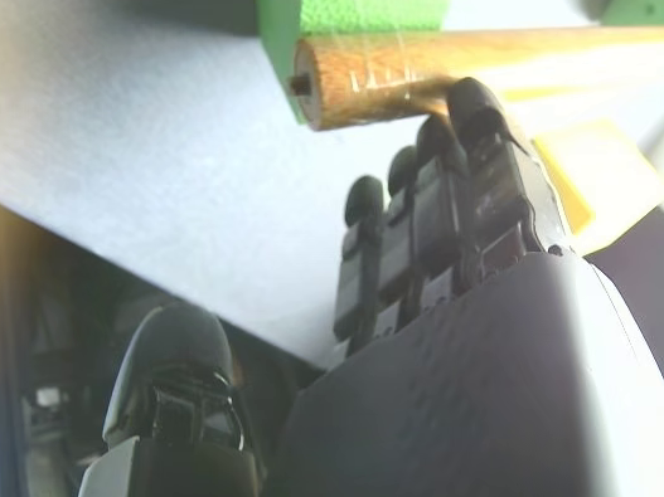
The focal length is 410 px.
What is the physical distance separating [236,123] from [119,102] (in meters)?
0.06

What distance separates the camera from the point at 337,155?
307 mm

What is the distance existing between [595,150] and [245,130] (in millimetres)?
328

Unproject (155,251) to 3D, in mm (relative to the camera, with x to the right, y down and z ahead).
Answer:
(-129, 2, 325)

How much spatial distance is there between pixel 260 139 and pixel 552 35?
17.1cm

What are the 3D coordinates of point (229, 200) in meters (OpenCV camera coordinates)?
(-0.071, -0.034, 0.306)

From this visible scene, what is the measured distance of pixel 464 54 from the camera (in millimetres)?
152

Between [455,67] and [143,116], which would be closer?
[455,67]

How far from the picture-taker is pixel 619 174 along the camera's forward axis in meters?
0.36

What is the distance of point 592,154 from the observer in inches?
14.76

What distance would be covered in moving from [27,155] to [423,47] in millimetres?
200

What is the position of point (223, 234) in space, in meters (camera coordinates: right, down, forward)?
(-0.083, -0.010, 0.337)

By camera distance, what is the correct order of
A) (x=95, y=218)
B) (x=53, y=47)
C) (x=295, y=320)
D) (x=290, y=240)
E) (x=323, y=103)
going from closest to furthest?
1. (x=323, y=103)
2. (x=53, y=47)
3. (x=95, y=218)
4. (x=290, y=240)
5. (x=295, y=320)

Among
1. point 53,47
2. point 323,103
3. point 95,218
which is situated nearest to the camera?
point 323,103

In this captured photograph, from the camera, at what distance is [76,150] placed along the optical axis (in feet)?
0.76

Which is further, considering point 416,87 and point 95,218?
point 95,218

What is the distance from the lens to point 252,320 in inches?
19.62

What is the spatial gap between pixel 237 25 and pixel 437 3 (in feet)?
0.33

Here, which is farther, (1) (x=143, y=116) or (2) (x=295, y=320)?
(2) (x=295, y=320)

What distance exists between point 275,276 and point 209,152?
0.19m

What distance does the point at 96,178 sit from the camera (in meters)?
0.25

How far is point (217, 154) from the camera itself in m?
0.27

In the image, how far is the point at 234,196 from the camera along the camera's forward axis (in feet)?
1.00
